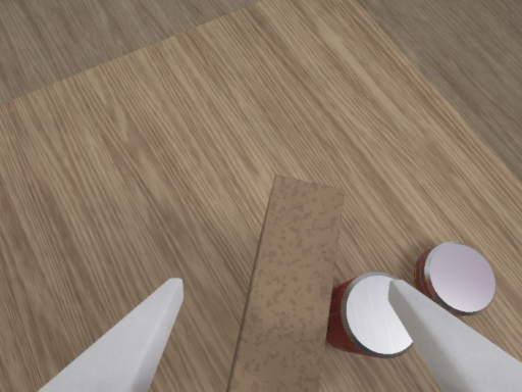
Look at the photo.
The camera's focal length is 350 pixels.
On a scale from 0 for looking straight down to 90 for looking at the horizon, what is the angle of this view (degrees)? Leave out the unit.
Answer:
21
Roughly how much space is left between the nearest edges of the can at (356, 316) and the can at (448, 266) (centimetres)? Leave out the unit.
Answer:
5.7
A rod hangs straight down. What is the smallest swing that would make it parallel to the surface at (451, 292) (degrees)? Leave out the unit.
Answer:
90
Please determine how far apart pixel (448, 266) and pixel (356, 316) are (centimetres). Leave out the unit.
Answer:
16.8
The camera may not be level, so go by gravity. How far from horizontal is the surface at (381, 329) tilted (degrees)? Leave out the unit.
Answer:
0
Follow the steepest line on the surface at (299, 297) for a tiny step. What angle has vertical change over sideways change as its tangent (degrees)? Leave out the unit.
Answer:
0
